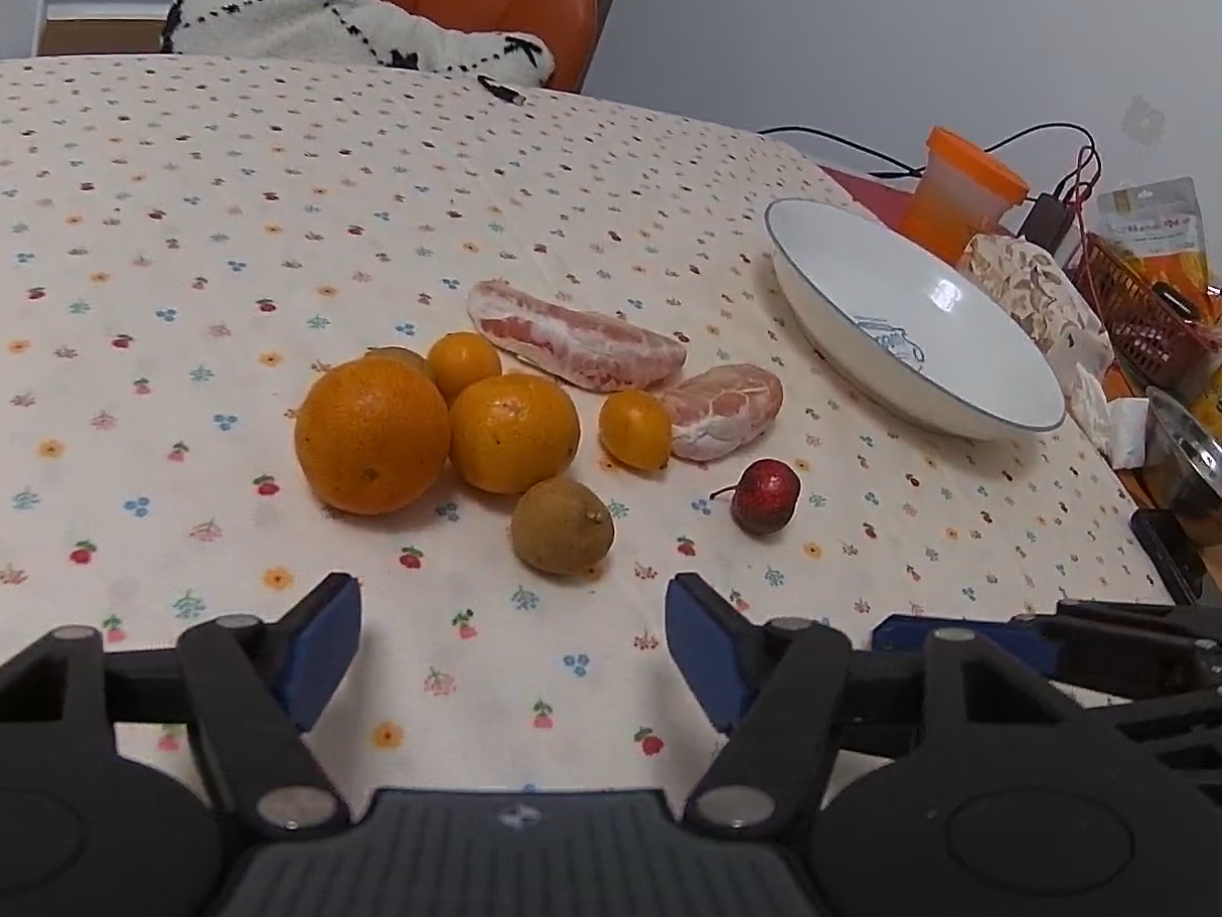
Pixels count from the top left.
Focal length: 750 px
If the image were flipped so that left becomes right, which side of the big orange at pixel [370, 426] would the smaller orange at pixel [633, 422] be on, right or left?
left

A lid slides in horizontally and hides the big orange at pixel [370, 426] only after hiding the smaller orange at pixel [633, 422]. From which side of the image does it enter: left or right?
right

